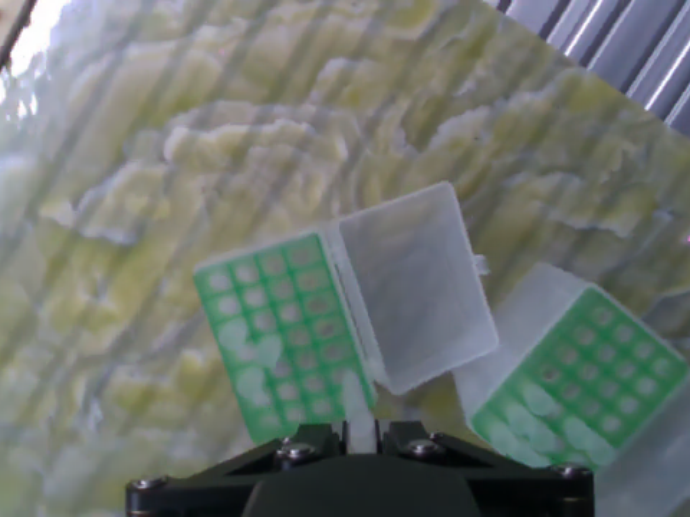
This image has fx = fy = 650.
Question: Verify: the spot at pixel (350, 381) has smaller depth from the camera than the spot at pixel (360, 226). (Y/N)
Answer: Y

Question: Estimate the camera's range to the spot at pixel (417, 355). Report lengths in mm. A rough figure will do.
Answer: 543 mm

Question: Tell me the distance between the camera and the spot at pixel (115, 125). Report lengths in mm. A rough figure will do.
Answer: 523 mm

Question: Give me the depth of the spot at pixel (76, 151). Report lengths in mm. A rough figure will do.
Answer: 527 mm

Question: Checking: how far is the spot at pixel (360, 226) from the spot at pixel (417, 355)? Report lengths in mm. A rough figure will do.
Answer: 119 mm

